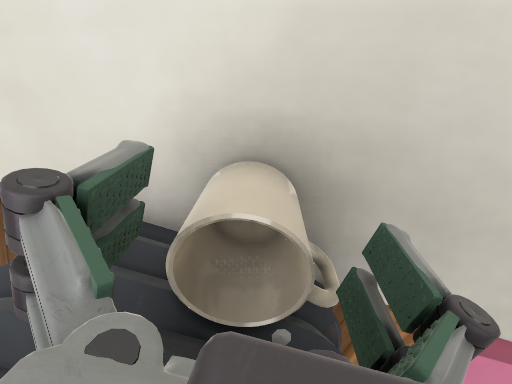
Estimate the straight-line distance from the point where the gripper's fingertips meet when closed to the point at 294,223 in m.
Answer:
0.024

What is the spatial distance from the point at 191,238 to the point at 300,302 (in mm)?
82

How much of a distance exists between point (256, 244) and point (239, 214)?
10.9cm

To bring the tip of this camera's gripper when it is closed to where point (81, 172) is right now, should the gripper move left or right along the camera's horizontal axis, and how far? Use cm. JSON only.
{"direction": "left", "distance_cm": 5.5}

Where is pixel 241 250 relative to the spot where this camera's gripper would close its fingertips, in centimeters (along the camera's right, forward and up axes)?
(-1.2, 9.1, -3.2)

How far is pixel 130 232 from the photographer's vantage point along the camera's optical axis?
0.123 metres

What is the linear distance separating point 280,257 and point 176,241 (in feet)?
0.302

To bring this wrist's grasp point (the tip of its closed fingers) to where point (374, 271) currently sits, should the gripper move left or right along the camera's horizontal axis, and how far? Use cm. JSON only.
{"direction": "right", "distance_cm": 5.5}

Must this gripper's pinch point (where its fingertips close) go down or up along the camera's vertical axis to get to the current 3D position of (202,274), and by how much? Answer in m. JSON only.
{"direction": "down", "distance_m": 0.039}

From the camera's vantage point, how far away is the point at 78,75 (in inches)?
7.34

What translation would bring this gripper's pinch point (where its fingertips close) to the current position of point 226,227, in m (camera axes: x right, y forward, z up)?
(-0.026, 0.095, -0.013)

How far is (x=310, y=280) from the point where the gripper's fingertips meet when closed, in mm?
45

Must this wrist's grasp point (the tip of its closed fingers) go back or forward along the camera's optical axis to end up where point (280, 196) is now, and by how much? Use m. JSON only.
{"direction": "forward", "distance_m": 0.028}

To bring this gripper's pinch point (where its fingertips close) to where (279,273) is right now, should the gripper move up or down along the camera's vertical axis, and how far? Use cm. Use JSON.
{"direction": "down", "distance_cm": 4.1}

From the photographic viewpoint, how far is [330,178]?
0.211m

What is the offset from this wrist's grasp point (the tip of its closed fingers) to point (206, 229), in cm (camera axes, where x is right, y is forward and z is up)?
(-4.0, 7.8, -1.2)

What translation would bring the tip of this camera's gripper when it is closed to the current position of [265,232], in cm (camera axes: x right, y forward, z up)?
(0.8, 9.5, -1.7)

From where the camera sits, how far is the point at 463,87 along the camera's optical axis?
6.96 inches

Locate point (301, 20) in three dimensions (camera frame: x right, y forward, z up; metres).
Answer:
(0.028, 0.165, 0.107)

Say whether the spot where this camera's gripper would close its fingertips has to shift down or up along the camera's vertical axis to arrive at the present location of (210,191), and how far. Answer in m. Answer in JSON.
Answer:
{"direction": "up", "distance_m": 0.018}
